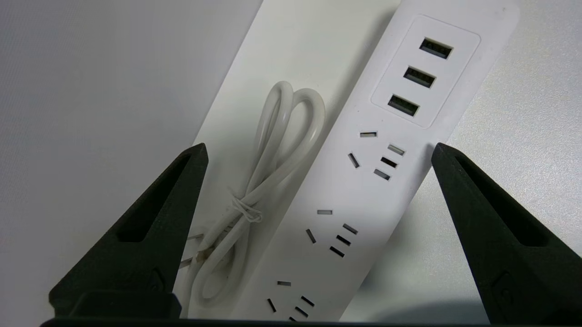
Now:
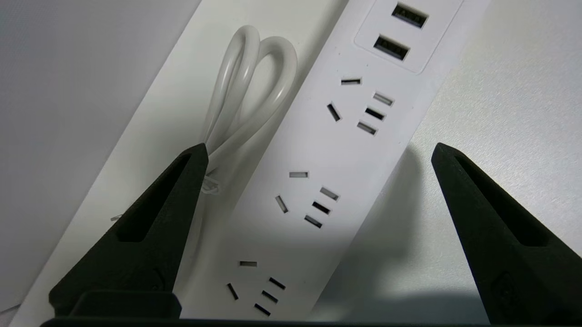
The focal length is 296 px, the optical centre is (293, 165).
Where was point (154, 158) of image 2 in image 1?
[215, 191]
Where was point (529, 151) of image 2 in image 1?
[537, 169]
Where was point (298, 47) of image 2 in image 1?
[326, 97]
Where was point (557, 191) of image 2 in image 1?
[567, 205]
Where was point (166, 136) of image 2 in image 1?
[223, 172]
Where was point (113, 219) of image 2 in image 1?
hidden
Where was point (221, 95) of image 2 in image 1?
[265, 139]
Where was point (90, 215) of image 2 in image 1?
hidden
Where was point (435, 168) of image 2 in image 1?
on the gripper
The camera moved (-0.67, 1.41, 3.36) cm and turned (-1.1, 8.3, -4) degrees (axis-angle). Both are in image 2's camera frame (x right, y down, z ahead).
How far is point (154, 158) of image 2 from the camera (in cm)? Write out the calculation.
Same point in image 1: (215, 191)
Lens distortion: small
With the camera's turn undone = (215, 191) rotated by (1.1, -8.3, 4) degrees = (166, 179)
Parallax in y = 179 − 158 = 21 px
Pixels from centre = 179 − 165 = 14 px
Depth = (focal length × move down − pixels from centre × move ahead) / parallax = (296 × 1.41 − 14 × 3.36) / 21 = (417.36 − 47.04) / 21 = 370.32 / 21 = 17.6 cm
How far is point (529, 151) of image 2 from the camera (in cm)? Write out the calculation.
Same point in image 1: (537, 169)
Lens distortion: small
With the camera's turn undone = (537, 169) rotated by (1.1, -8.3, 4) degrees = (472, 177)
Parallax in x = 472 − 529 = -57 px
Pixels from centre = 472 − 293 = 179 px
Depth = (focal length × move right − pixels from centre × move ahead) / parallax = (296 × (-0.67) − 179 × 3.36) / (-57) = (-198.32 − 601.44) / (-57) = -799.76 / (-57) = 14.0 cm
